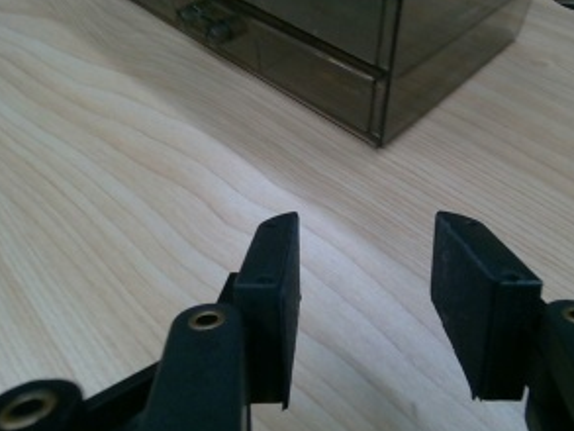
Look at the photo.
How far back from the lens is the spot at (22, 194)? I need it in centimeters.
Estimated at 18.8 cm.

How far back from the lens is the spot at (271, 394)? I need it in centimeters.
Estimated at 7.5 cm.

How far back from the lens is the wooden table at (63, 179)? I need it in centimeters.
Estimated at 19.2 cm.

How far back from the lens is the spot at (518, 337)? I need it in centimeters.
Estimated at 6.8 cm.

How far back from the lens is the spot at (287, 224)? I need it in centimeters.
Estimated at 9.5 cm.

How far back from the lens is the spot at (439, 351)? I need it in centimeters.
Estimated at 13.3 cm.

